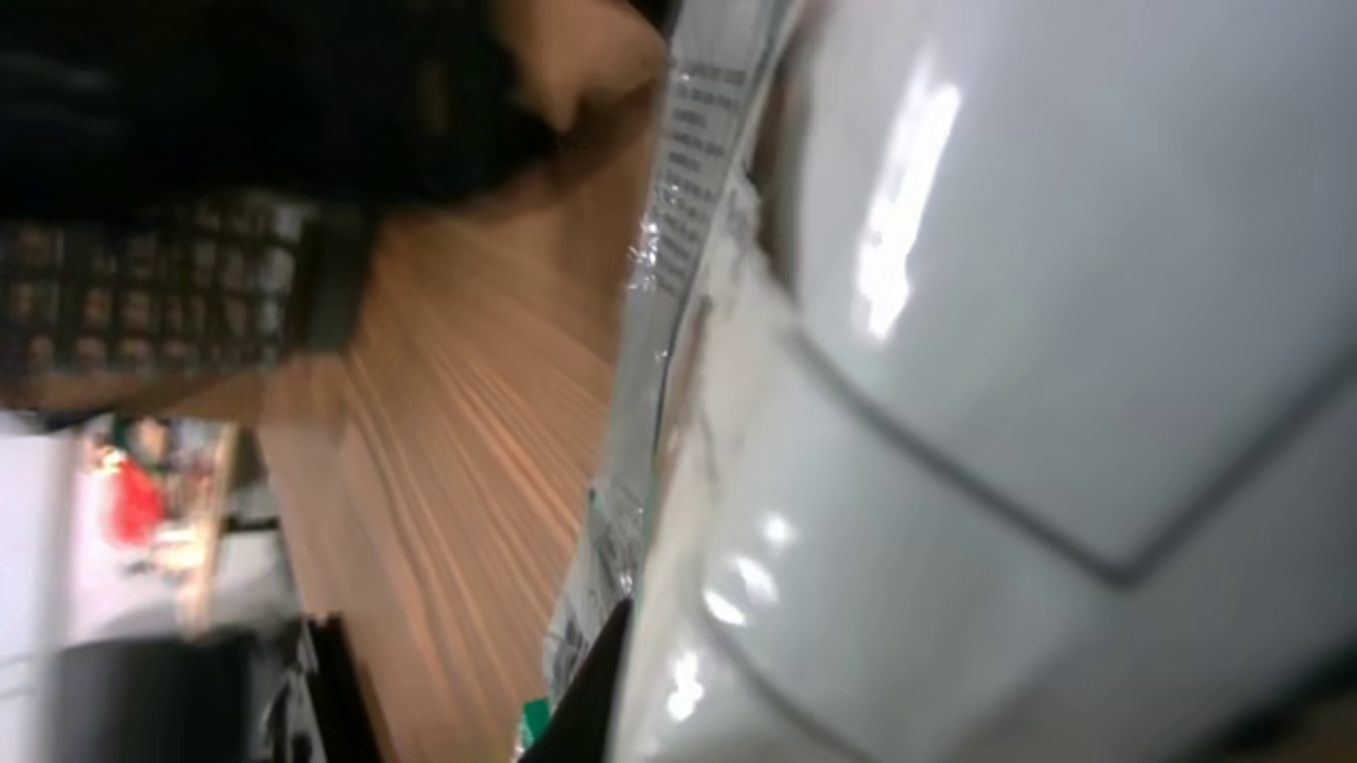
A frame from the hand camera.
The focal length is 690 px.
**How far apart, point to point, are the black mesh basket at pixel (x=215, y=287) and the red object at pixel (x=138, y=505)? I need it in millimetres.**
about 2042 millimetres

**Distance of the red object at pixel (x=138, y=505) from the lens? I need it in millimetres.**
about 1947 millimetres

